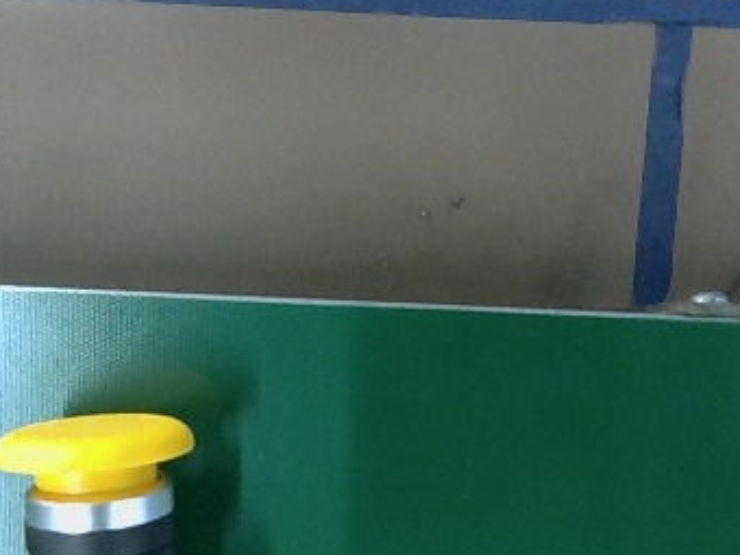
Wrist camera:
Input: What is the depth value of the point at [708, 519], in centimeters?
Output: About 21.2cm.
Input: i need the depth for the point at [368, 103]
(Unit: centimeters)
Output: About 28.9cm.
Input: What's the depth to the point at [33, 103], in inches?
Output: About 11.4in.
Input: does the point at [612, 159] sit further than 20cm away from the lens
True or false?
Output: True.
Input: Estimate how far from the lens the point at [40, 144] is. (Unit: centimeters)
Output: About 28.9cm.
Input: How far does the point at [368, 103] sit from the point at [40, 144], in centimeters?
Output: About 9.5cm.
